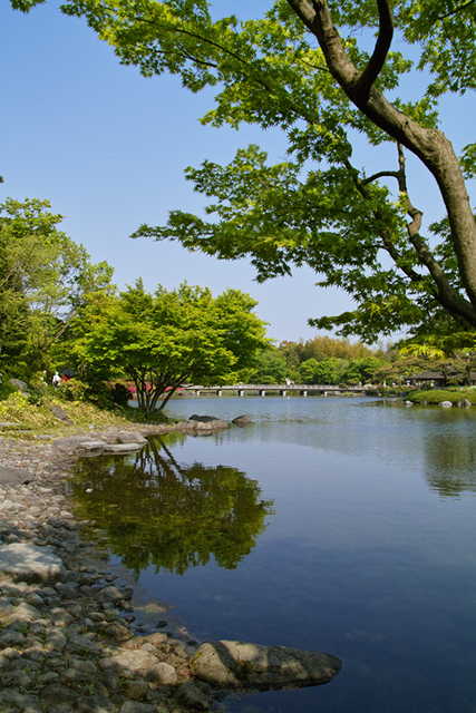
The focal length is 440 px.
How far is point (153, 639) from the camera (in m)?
4.02
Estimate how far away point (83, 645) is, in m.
3.56
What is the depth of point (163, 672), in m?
3.39
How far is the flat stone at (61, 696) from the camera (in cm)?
282.8
